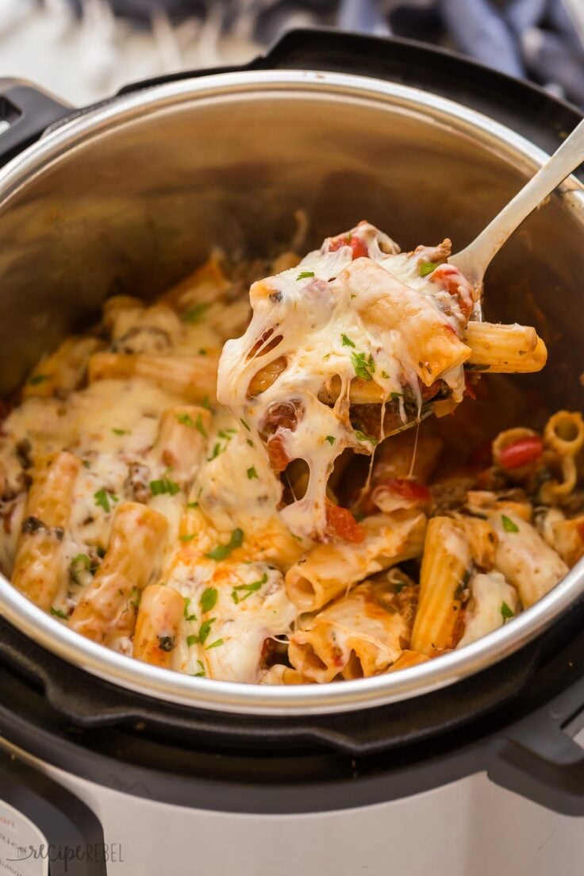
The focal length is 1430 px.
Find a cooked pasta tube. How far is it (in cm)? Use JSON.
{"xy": [45, 531], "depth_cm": 46.1}
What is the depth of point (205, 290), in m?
0.542
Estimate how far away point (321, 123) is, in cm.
49.8
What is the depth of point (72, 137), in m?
0.478
